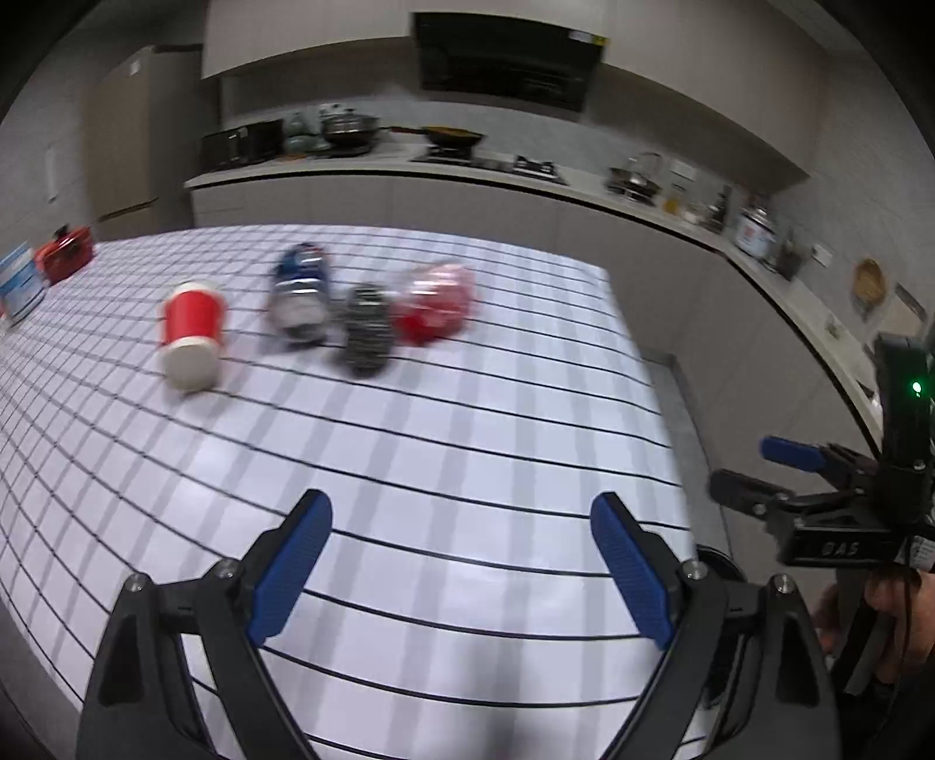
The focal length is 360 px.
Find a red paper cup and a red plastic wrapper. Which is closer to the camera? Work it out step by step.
Red paper cup: at (193, 312), depth ≈ 22.7 cm
Red plastic wrapper: at (433, 301), depth ≈ 29.4 cm
Comparison: 22.7 < 29.4
Closer: red paper cup
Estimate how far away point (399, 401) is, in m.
0.257
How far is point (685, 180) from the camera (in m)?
1.506
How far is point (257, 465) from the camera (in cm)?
20.3
